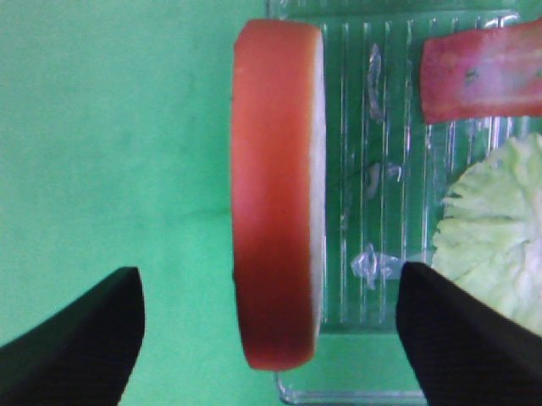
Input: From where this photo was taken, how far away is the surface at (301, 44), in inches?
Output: 3.9 in
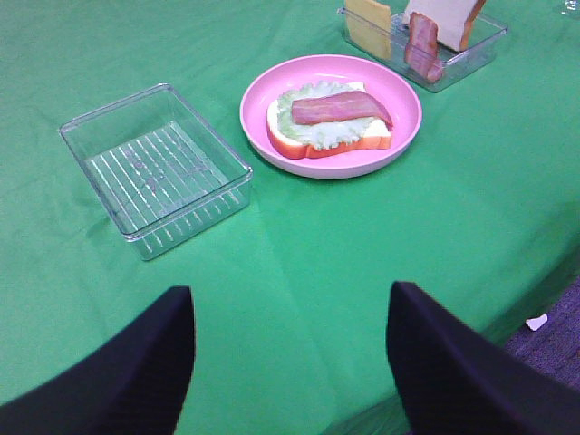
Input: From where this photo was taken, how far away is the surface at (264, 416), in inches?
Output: 13.3 in
